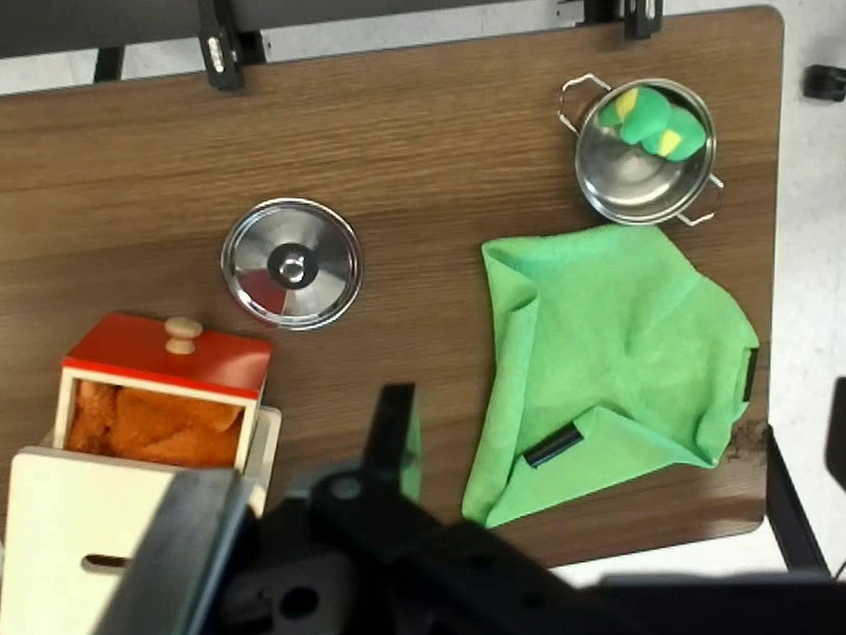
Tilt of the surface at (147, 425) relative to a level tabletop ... 40 deg
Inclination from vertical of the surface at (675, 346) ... 81 deg
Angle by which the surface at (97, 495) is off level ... 7 deg
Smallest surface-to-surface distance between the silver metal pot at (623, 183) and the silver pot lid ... 0.154 meters
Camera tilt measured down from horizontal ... 68 deg
